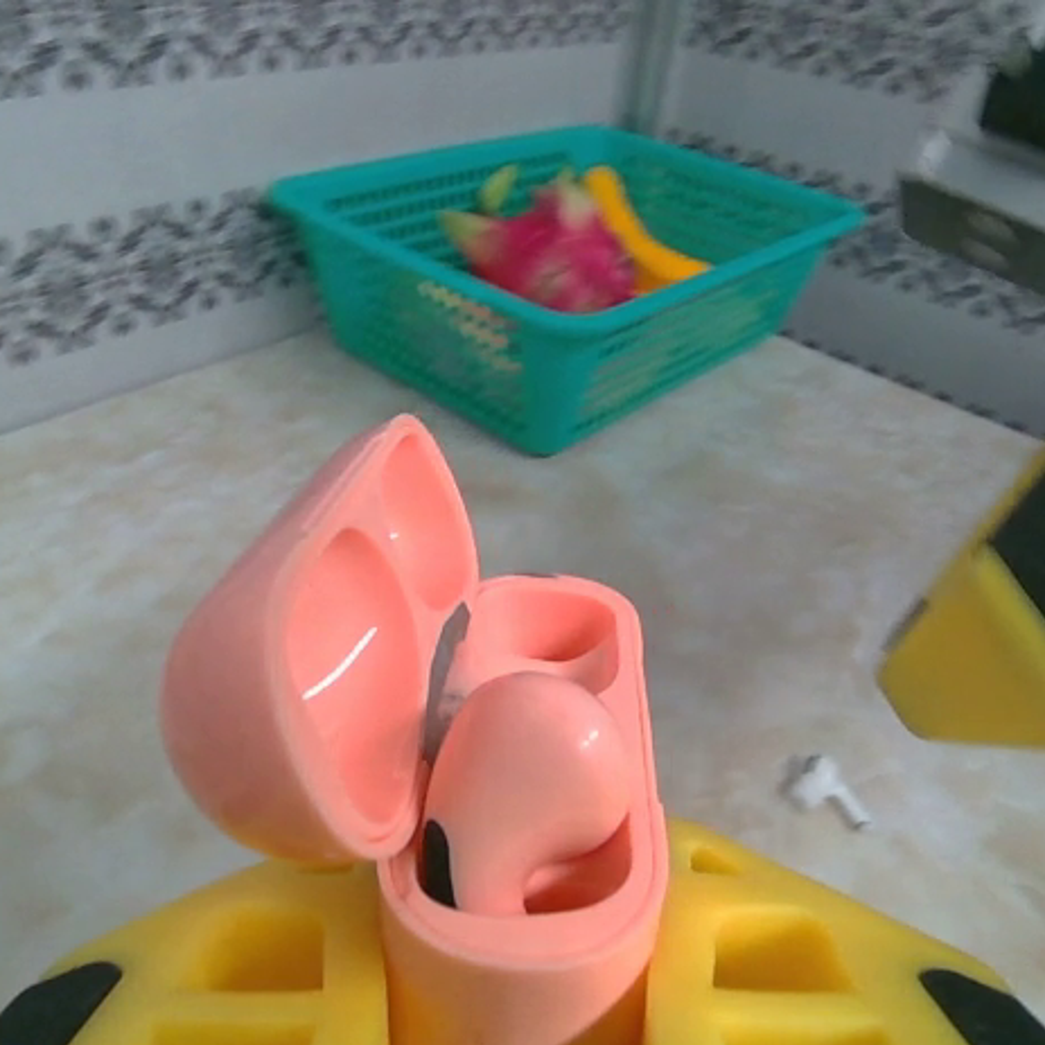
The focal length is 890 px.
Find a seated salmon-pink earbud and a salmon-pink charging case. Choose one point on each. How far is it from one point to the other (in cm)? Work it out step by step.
Seated salmon-pink earbud: pixel (529, 791), depth ≈ 6.1 cm
Salmon-pink charging case: pixel (296, 671), depth ≈ 5.9 cm
Offset in the image plane ≈ 1.8 cm
Depth offset = 6.1 - 5.9 = 0.2 cm
Distance = √(offset in the image plane² + depth offset²) = √(1.8² + 0.2²) = 1.8 cm
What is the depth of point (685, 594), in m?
0.439
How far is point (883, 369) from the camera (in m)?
0.741
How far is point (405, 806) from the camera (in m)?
0.066
